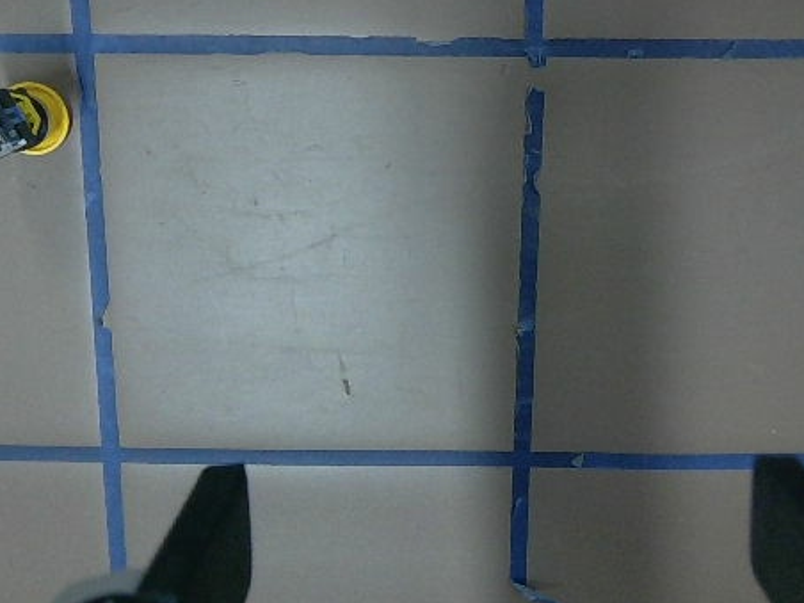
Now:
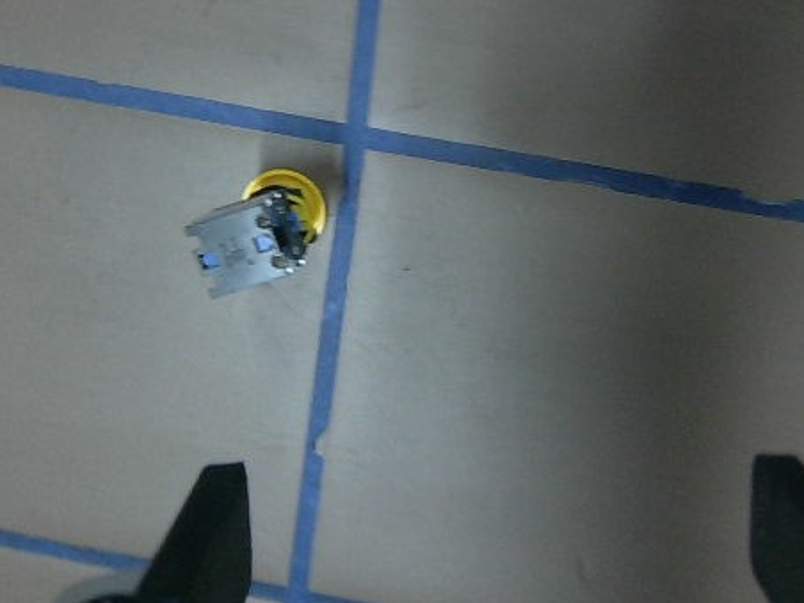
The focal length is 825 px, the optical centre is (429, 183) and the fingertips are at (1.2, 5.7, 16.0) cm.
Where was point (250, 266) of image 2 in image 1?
out of view
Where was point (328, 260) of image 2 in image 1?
[81, 156]
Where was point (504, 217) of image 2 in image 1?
[223, 93]
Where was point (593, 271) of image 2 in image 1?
[307, 127]
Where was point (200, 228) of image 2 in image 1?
out of view
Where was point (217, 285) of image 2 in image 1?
out of view
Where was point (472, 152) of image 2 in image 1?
[185, 41]
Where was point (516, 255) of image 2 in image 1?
[240, 124]
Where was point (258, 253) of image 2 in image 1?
out of view
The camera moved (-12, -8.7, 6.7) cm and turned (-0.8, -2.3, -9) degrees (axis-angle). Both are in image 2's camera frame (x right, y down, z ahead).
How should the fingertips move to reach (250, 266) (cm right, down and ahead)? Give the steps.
In image 1: out of view, so can't triangulate
Estimated depth ≈ 31.7 cm
Right of the camera = (x - centre x) · depth / focal length = (250 - 429) · 31.7 / 825 = -6.9 cm
Down from the camera = (y - centre y) · depth / focal length = (266 - 183) · 31.7 / 825 = 3.2 cm
From the fingertips = (right, down, depth) - fingertips = (-6.9, 3.2, 31.7) - (1.2, 5.7, 16.0) = (-8.1, -2.5, 15.7) cm
Between the fingers? no
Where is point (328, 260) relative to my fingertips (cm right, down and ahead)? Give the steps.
In image 1: (81, 156)
Lens distortion: small
Corrected for the turn = (81, 156) rotated by (0.8, 2.3, 9) degrees = (128, 94)
Parallax in x = 128 - 328 = -200 px
Pixels from centre = 128 - 429 = -301 px
Depth = (focal length · move right - pixels from centre · move ahead) / parallax = (825 · (-12) - (-301) · 6.7) / (-200) = (-9900 - (-2016.7)) / (-200) = -7883.3 / (-200) = 39.4 cm
Right of the camera = (x - centre x) · depth / focal length = (328 - 429) · 39.4 / 825 = -4.8 cm
Down from the camera = (y - centre y) · depth / focal length = (260 - 183) · 39.4 / 825 = 3.7 cm
From the fingertips = (right, down, depth) - fingertips = (-4.8, 3.7, 39.4) - (1.2, 5.7, 16.0) = (-6.0, -2.0, 23.4) cm
Between the fingers? no
